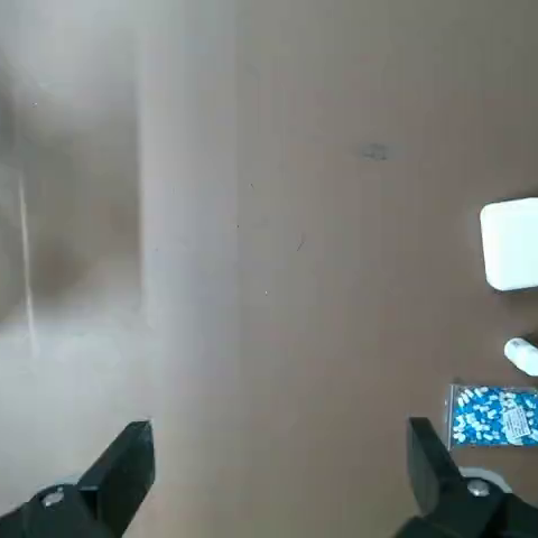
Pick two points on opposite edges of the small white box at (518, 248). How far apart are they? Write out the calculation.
Actual size ≈ 10.6 cm
Edges: (512, 201), (523, 288)
Size in pixels = √((523 - 512)² + (288 - 201)²) = 88 px
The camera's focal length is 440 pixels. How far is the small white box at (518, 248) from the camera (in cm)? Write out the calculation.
Depth = focal length · actual size / size in pixels = 440 · 10.6 / 88 = 53.0 cm
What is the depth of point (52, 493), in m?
0.097
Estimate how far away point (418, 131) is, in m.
0.540
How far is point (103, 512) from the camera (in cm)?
10.7
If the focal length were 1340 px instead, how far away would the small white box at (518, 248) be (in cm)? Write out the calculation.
Depth = focal length · actual size / size in pixels = 1340 · 10.6 / 88 = 161.4 cm
